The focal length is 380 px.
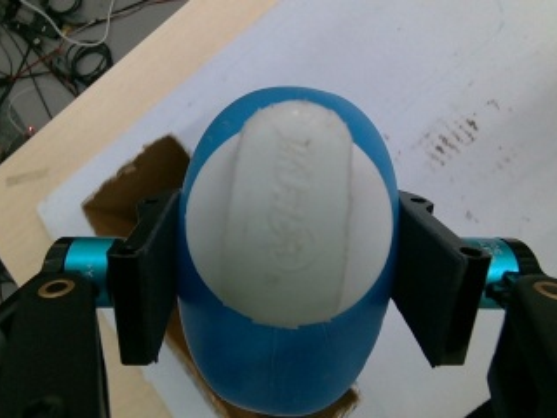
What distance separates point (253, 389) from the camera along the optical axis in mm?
93

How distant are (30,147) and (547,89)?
25.48 inches

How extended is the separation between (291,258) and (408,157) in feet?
1.325

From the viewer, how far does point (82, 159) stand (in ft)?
1.599

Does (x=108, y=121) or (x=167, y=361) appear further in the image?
(x=108, y=121)

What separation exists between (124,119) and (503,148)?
463 mm

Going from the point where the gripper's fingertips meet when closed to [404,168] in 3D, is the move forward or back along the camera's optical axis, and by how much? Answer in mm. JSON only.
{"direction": "forward", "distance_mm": 333}

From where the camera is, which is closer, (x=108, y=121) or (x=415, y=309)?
(x=415, y=309)

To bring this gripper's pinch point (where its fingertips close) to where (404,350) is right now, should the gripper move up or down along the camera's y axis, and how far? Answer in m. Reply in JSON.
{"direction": "down", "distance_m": 0.151}

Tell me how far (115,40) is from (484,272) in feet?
4.536

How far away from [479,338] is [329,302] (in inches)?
16.77

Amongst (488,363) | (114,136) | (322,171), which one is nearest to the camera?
(322,171)

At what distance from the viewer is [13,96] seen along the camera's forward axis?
1.202 m

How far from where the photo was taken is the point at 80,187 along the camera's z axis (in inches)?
18.52

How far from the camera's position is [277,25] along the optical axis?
0.469 meters

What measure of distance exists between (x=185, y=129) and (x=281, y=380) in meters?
0.415

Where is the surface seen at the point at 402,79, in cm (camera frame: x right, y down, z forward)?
(14.5, -15.2, 45.5)

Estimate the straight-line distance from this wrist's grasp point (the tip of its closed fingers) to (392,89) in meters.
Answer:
0.394

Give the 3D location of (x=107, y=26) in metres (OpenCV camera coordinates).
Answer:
(-0.569, -0.604, 1.202)

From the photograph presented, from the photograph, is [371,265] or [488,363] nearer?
[371,265]

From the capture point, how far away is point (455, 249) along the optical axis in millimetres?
80

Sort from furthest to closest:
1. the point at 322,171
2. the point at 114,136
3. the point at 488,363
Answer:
1. the point at 114,136
2. the point at 488,363
3. the point at 322,171

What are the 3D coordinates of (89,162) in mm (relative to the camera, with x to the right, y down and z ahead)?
(-246, -60, 472)

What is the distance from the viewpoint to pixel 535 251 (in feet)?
1.421

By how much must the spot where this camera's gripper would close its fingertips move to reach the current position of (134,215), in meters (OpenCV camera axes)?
(-0.152, -0.001, 0.274)

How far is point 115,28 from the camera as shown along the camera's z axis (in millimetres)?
1202

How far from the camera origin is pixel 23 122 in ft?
3.915
